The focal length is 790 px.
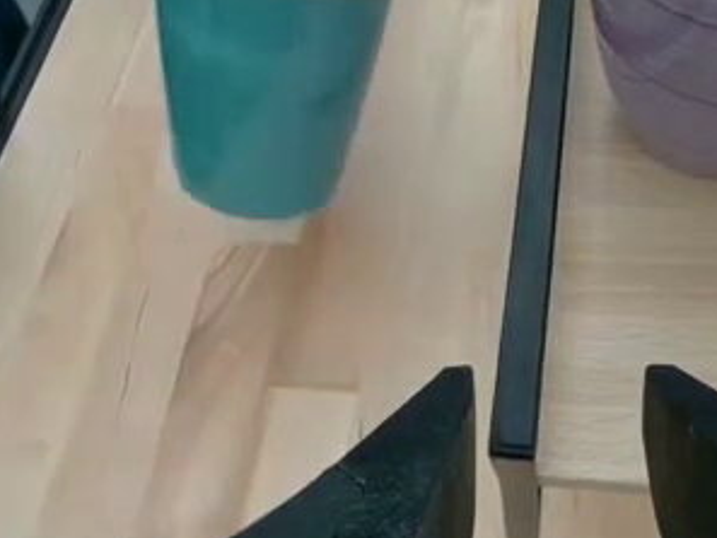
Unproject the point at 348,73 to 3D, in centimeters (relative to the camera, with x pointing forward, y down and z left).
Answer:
(32.1, -7.9, 0.2)

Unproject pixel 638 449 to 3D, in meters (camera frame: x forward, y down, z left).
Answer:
(0.201, 0.049, -0.075)

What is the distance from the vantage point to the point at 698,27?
6.97 inches

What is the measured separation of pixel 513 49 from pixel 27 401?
0.322 m

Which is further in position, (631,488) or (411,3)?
(411,3)

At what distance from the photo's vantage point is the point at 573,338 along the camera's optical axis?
21.9 cm

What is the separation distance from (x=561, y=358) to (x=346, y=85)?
159 millimetres

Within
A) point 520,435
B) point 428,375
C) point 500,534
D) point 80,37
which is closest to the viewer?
point 520,435

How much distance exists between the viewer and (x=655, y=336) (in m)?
0.214

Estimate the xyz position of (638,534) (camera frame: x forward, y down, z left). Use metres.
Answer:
(0.323, 0.115, -0.120)

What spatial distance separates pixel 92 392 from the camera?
414 mm

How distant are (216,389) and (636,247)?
9.38 inches

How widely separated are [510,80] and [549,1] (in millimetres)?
213

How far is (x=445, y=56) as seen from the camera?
46.6 cm

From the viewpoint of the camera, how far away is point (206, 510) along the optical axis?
373 mm

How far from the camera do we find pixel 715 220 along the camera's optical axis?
22.5cm

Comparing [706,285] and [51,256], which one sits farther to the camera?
[51,256]

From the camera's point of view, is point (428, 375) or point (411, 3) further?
point (411, 3)

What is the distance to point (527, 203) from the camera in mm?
205

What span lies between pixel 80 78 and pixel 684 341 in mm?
425

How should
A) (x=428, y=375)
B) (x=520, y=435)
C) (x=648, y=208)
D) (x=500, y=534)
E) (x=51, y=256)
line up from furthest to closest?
(x=51, y=256) → (x=428, y=375) → (x=500, y=534) → (x=648, y=208) → (x=520, y=435)

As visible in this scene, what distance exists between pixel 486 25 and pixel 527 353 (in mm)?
332

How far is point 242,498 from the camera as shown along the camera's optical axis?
372 millimetres
